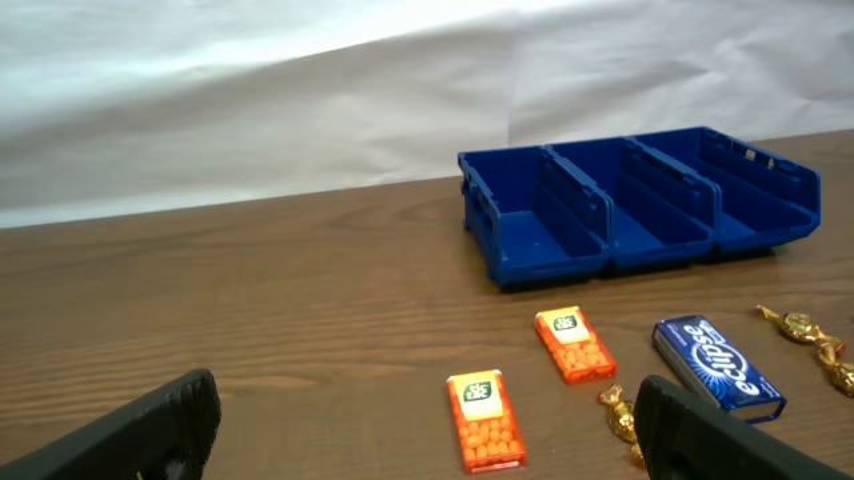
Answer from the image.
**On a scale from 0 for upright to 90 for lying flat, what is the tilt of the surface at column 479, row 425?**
approximately 87°

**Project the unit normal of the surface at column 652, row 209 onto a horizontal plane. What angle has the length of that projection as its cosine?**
approximately 4°

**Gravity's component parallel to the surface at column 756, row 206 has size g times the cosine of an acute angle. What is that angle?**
approximately 1°

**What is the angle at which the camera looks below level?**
approximately 31°

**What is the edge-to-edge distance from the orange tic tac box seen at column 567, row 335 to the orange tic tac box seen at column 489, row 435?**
approximately 4.5 cm

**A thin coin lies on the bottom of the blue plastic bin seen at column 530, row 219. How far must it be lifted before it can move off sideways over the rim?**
approximately 8.0 cm

